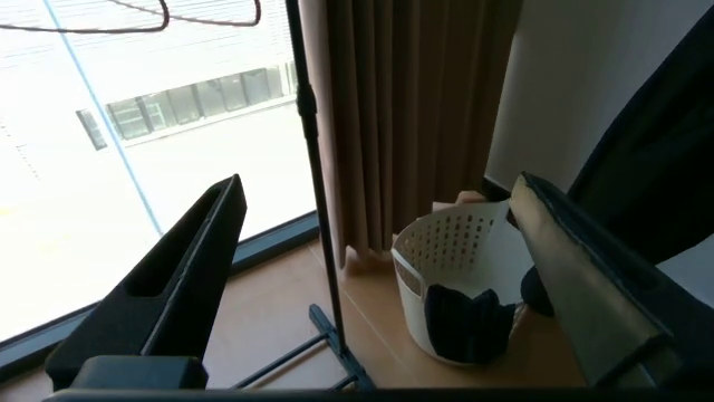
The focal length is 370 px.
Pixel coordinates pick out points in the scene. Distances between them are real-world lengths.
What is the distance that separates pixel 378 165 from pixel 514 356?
74.4cm

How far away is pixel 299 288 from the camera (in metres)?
1.52

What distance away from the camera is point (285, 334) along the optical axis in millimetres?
1372

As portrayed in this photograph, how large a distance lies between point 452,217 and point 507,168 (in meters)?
0.53

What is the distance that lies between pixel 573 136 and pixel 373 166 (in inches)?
27.44

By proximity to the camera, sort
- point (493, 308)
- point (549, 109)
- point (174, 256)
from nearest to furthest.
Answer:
point (174, 256) < point (493, 308) < point (549, 109)

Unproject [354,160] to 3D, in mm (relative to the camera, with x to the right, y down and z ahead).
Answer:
(5, -127, 1138)

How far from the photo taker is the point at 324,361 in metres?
1.26

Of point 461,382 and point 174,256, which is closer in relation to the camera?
point 174,256

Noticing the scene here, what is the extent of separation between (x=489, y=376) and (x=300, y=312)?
0.72m

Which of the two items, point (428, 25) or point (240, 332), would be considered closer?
point (428, 25)

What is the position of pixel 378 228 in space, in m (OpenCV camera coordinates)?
(0.096, 0.100, 1.351)

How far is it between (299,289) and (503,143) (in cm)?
104.6

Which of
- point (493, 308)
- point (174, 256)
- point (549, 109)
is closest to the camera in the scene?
point (174, 256)

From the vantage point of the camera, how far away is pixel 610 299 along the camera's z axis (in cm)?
13.5

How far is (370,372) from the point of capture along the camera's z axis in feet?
3.67

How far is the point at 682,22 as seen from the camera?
89.8cm

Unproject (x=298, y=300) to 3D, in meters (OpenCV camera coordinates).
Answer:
(-0.220, 0.405, 1.481)

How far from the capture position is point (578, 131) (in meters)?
1.21

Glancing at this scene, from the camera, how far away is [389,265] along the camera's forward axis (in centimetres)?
142.7

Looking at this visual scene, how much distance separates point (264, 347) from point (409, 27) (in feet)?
3.81

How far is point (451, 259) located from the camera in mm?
1253
